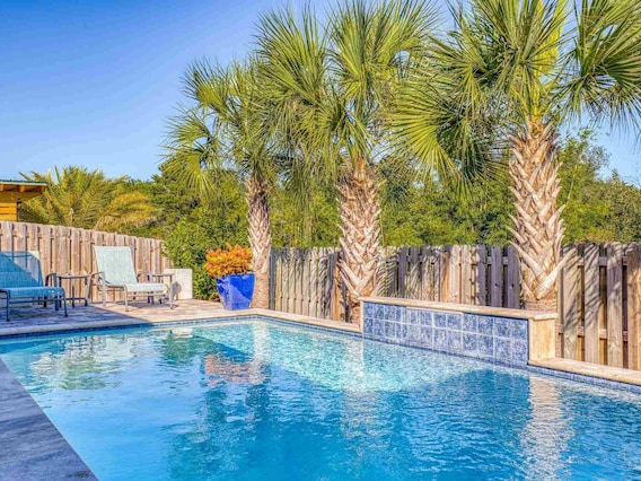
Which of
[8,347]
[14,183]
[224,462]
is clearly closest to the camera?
[224,462]

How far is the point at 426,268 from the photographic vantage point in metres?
8.02

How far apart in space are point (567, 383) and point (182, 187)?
70.3 feet

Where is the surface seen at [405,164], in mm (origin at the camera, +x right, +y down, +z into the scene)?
(999, -893, 6582)

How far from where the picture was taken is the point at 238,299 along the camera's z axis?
10.5 m

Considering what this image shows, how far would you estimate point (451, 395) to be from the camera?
4.95 metres

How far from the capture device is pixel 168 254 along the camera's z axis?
12641 millimetres

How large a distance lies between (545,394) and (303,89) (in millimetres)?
4850

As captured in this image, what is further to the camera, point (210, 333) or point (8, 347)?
point (210, 333)

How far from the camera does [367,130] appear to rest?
763 centimetres

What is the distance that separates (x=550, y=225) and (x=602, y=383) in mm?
1620

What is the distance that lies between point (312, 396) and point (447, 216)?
1545 centimetres

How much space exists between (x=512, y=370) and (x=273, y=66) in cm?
502

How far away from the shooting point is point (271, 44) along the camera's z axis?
7855mm

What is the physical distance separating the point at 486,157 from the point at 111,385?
4.98 meters

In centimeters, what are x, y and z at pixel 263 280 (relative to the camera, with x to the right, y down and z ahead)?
(-107, 75, 1059)

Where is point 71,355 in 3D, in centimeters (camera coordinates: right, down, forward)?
(-303, 139, 684)

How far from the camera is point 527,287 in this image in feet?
19.5

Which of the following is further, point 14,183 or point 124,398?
point 14,183

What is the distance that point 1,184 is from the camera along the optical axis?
13352 millimetres

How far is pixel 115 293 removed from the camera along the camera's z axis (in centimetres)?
1251

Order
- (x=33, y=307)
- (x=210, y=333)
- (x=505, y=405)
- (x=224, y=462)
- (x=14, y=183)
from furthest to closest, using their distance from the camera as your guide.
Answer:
(x=14, y=183), (x=33, y=307), (x=210, y=333), (x=505, y=405), (x=224, y=462)

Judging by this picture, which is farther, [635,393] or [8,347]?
[8,347]
